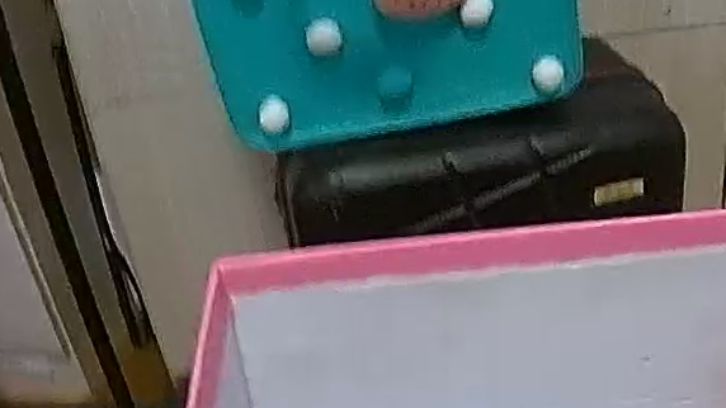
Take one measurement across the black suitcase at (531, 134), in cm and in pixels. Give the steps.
Actual size ~ 35.5 cm
Opposite edges: (275, 158), (679, 121)
Size in the image = sqrt((679 - 275)**2 + (158 - 121)**2) = 406 px
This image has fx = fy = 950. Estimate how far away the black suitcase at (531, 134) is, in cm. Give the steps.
Distance from the camera = focal length * actual size / size in the image = 950 * 35.5 / 406 = 83.1 cm
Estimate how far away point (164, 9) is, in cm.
89.6
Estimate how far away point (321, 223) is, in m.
0.786
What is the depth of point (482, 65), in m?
0.765
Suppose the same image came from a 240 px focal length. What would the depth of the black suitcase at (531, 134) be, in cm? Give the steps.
Distance from the camera = focal length * actual size / size in the image = 240 * 35.5 / 406 = 21.0 cm
